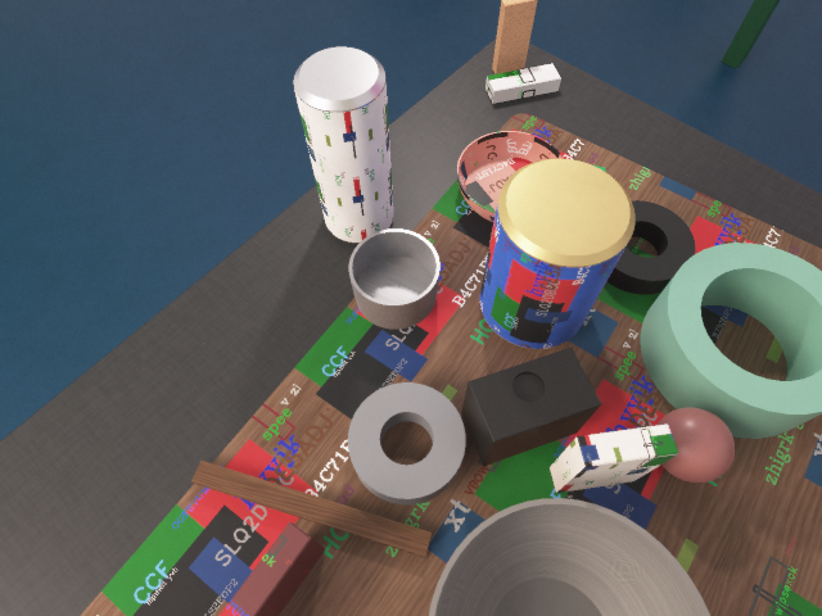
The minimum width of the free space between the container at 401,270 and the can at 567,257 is 0.029 m.
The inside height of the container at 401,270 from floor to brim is 0.029 m.
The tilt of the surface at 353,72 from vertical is 90°.
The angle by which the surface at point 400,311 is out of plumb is 0°.
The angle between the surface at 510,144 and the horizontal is 70°.
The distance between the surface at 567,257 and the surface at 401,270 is 0.146 m.
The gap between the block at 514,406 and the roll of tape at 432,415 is 0.005 m.
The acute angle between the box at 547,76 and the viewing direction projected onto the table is 76°.
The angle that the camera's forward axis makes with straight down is 29°.
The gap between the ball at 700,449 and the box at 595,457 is 0.011 m.
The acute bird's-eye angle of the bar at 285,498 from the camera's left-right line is 17°.
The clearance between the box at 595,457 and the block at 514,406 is 0.014 m.
